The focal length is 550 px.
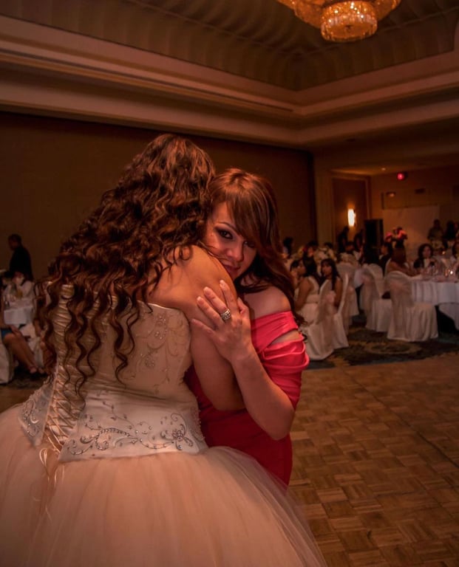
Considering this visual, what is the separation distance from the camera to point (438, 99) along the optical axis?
9.88 m

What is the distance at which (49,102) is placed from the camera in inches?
307

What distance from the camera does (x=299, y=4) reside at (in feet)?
20.8

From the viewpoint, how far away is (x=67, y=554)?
1.05 m

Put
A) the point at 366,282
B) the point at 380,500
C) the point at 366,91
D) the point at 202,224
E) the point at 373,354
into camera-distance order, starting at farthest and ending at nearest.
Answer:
1. the point at 366,91
2. the point at 366,282
3. the point at 373,354
4. the point at 380,500
5. the point at 202,224

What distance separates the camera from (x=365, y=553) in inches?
89.7

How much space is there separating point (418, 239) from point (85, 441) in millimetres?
16920

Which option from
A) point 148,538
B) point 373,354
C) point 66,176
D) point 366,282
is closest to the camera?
point 148,538

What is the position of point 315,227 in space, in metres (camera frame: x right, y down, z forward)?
(2.11, -1.38, 13.48)

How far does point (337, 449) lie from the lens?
3391mm

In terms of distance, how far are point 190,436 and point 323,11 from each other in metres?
6.24

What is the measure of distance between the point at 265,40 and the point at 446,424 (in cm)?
868

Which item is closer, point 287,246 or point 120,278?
point 120,278

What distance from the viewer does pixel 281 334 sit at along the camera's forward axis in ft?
4.53

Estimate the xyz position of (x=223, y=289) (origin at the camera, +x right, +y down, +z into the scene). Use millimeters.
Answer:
(-12, 11, 1145)

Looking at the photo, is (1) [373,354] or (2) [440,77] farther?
(2) [440,77]

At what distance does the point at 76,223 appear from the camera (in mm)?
9195

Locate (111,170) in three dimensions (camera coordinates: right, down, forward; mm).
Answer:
(-2031, -1949, 9508)

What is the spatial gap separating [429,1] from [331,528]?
30.7 feet

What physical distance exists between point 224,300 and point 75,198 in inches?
329

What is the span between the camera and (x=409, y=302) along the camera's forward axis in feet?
21.3

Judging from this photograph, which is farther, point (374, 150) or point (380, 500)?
point (374, 150)

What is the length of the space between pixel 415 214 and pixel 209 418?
661 inches
